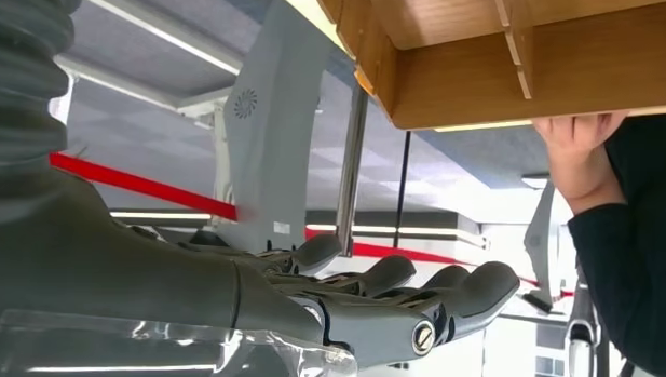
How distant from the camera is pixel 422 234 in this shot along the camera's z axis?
5.65 metres

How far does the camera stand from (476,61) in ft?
0.97

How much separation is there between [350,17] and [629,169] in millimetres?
665

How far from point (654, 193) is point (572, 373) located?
4.185 feet

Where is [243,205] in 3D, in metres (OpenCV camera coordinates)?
(-0.248, 0.047, 1.339)

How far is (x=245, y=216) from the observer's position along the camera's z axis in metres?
1.32

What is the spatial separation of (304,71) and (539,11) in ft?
4.21

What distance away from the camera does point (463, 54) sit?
30.4 cm

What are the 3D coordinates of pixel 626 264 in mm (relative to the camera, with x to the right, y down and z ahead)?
(467, 121, 700)

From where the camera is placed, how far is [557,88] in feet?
0.86

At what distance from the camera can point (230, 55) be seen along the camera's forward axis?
2256 millimetres

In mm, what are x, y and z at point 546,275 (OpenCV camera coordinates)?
(1567, 642, 3292)

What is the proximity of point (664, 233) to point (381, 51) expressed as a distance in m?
0.61

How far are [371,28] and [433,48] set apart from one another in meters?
0.05

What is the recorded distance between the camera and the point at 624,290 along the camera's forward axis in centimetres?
69.3

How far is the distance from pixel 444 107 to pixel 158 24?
1973mm

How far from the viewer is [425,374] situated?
5.35 metres

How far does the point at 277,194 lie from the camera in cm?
136.5
